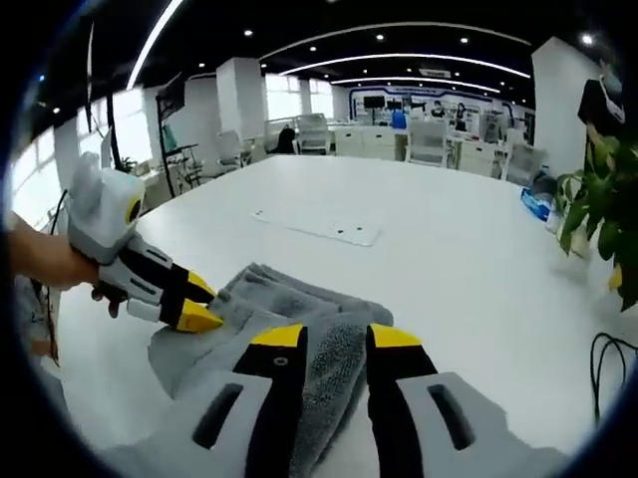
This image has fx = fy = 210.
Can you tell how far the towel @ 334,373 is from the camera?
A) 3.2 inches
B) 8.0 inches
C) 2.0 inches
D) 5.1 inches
D)
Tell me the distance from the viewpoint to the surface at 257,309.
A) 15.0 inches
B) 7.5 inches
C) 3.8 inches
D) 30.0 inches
B)
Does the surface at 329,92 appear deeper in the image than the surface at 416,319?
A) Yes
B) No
A)
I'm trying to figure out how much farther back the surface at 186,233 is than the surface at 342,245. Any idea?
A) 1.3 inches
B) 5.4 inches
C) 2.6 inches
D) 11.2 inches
C)
